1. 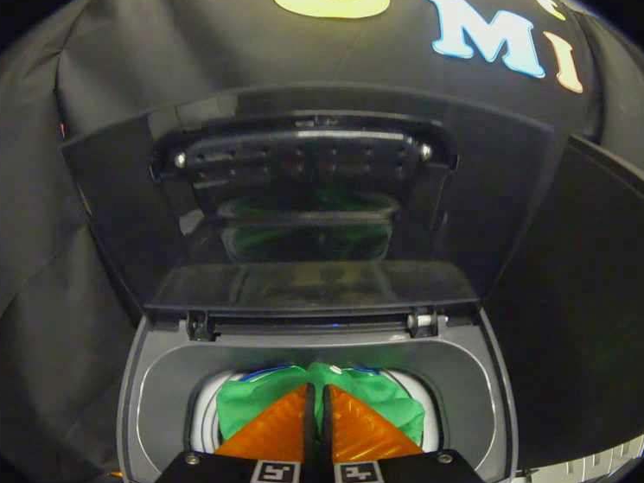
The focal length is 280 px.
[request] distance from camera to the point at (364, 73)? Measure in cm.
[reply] It's 52.1 cm away.
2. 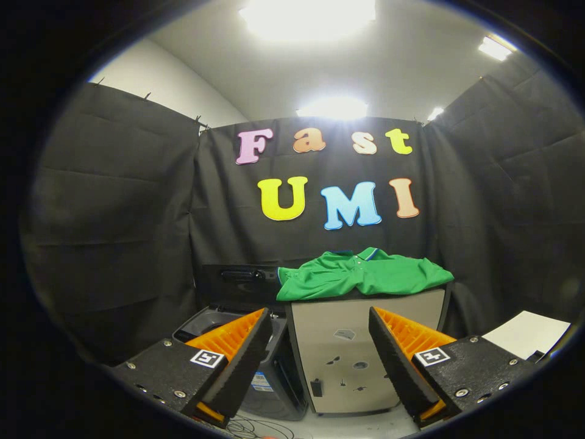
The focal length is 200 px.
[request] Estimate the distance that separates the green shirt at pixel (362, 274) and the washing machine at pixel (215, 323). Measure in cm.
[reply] Close to 62.0 cm.
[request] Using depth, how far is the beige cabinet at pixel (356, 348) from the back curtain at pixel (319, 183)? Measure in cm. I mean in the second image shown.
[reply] It's about 111.9 cm.
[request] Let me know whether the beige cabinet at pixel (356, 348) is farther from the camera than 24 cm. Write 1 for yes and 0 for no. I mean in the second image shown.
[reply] 1
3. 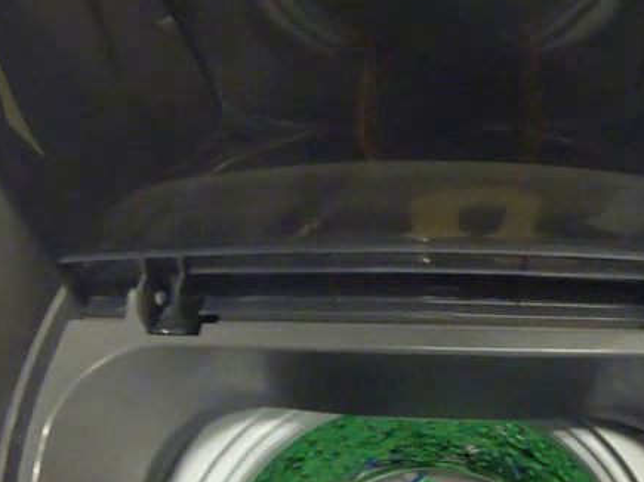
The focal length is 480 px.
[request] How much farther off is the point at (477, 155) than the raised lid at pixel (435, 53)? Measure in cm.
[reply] The gap is 2.0 cm.
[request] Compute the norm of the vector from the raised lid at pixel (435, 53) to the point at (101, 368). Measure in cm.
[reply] Best guess: 18.8 cm.
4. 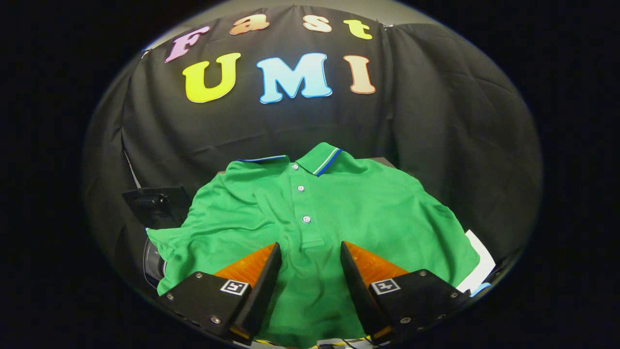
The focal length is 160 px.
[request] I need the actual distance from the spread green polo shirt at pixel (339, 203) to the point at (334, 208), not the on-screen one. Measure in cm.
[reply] Looks like 1.2 cm.
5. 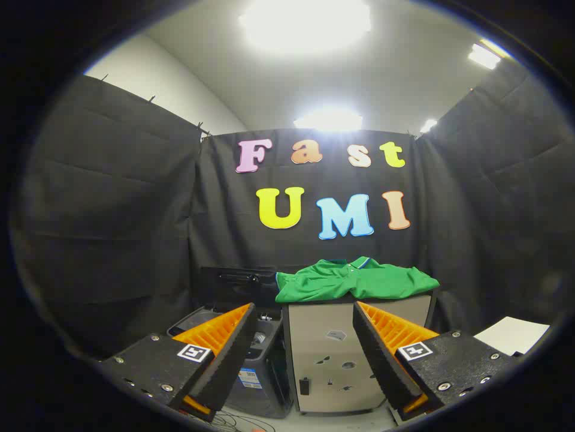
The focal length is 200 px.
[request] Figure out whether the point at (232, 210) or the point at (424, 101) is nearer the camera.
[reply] The point at (232, 210) sits closer.
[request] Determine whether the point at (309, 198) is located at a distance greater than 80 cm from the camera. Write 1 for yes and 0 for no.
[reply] 1
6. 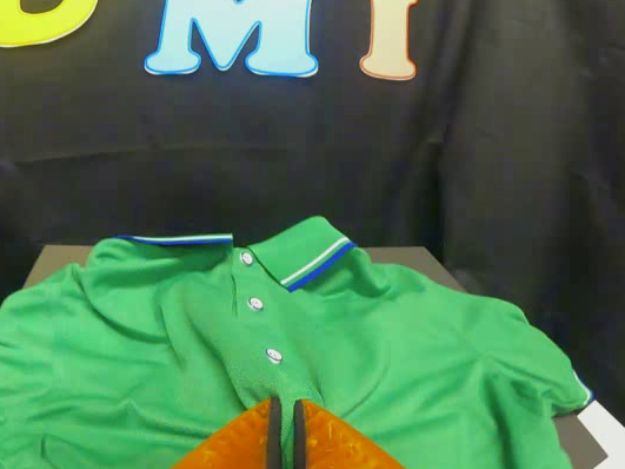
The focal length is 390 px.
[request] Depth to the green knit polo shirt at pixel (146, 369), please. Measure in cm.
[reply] I'd say 18.6 cm.
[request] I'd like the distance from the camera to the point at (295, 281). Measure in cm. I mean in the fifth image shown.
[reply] That's 44.8 cm.
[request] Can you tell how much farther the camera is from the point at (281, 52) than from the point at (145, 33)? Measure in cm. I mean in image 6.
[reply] Something like 11.7 cm.
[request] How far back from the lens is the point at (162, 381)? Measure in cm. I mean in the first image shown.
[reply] About 20.0 cm from the camera.
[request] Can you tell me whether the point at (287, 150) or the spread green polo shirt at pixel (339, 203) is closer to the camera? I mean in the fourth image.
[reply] The spread green polo shirt at pixel (339, 203) is the nearer one.
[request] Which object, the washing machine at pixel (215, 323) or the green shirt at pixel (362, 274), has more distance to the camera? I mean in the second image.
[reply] The washing machine.
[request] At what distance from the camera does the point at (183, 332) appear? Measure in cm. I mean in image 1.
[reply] Approximately 24.8 cm.
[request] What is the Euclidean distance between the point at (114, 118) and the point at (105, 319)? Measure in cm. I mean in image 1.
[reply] My estimate is 50.5 cm.
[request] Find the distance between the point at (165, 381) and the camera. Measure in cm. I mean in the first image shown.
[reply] It's about 20.4 cm away.
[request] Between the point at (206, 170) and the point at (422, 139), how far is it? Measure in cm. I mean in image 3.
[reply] About 7.9 cm apart.
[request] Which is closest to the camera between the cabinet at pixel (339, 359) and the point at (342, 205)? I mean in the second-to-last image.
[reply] the cabinet at pixel (339, 359)
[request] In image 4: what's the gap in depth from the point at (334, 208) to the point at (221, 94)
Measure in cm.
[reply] My estimate is 37.2 cm.
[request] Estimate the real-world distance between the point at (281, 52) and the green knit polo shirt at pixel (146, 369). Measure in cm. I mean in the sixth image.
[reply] Around 75.0 cm, point to point.
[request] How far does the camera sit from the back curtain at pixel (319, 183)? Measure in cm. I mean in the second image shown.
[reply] Approximately 127.7 cm.
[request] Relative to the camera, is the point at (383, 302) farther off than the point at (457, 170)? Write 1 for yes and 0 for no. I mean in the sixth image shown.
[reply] 0
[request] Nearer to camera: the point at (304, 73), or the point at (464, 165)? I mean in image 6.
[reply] Should be the point at (304, 73).
